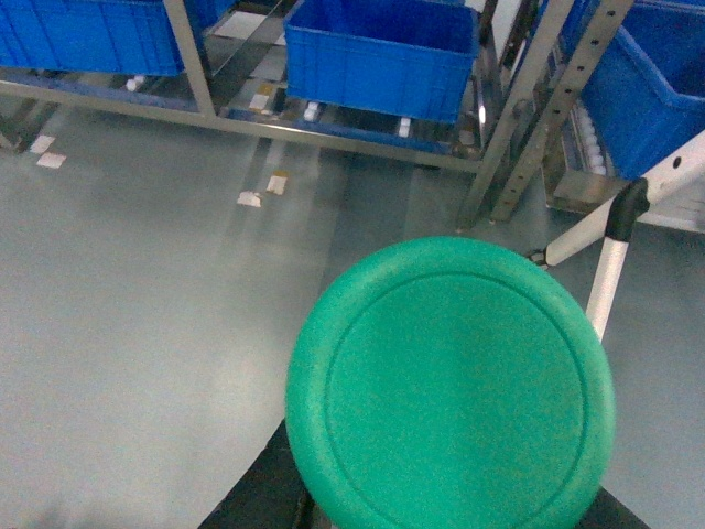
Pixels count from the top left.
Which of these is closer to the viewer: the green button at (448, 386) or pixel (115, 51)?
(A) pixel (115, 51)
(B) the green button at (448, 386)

(B) the green button at (448, 386)

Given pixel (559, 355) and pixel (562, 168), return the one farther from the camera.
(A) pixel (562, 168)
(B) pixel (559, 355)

(A) pixel (562, 168)

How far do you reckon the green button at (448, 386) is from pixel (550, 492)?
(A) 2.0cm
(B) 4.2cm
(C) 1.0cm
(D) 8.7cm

(A) 2.0cm

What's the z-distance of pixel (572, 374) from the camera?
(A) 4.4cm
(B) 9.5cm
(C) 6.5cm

(C) 6.5cm

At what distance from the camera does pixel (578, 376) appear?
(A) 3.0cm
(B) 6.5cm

(B) 6.5cm

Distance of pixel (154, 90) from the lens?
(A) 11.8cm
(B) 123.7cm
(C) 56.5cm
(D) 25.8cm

(B) 123.7cm

